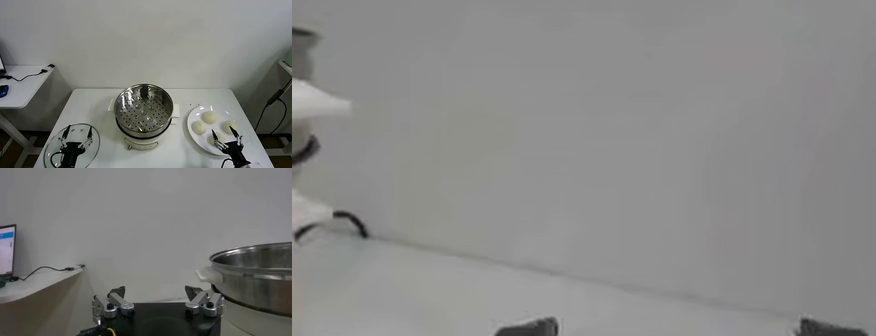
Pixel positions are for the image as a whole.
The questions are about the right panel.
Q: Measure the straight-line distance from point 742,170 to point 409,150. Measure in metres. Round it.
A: 0.35 metres
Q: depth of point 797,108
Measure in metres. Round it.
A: 0.58 metres
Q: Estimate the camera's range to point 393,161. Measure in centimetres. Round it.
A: 70 centimetres
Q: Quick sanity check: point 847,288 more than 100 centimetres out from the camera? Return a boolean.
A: false
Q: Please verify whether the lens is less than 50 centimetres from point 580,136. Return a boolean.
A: false
